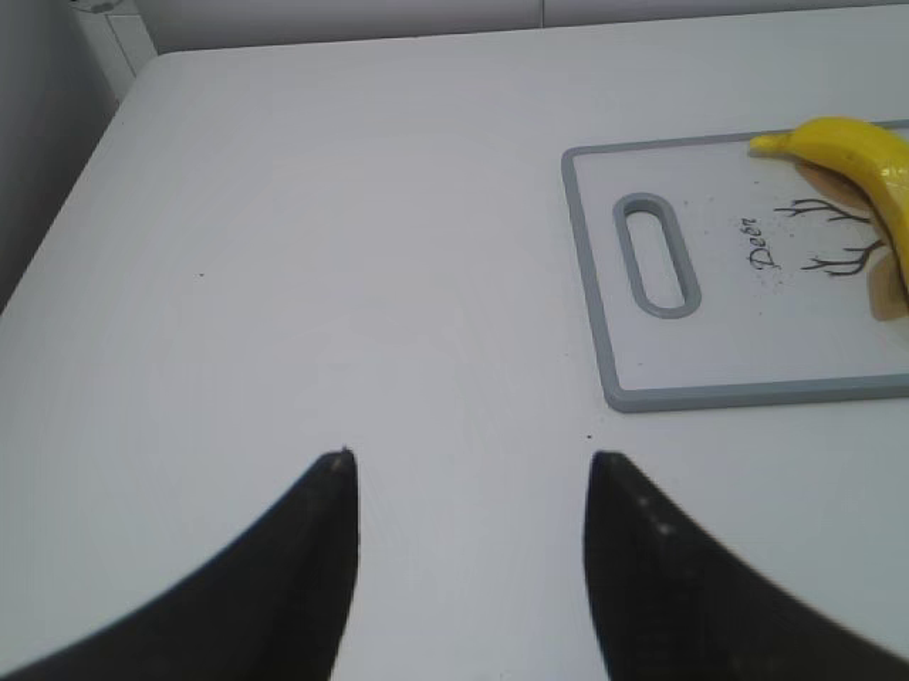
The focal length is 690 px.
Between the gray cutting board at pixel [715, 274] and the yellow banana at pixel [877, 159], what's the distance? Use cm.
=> The distance is about 12.9 centimetres.
